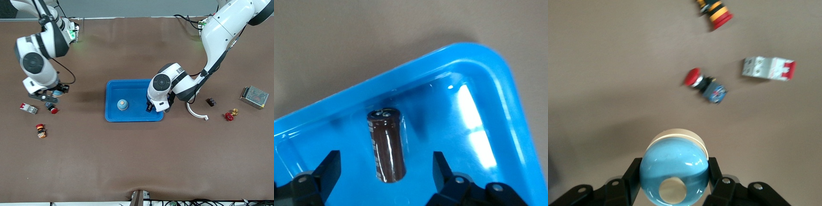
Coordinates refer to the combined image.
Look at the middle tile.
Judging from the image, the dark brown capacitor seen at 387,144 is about 6.5 centimeters long.
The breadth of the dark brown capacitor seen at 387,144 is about 2.4 centimeters.
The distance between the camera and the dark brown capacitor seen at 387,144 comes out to 15.1 centimeters.
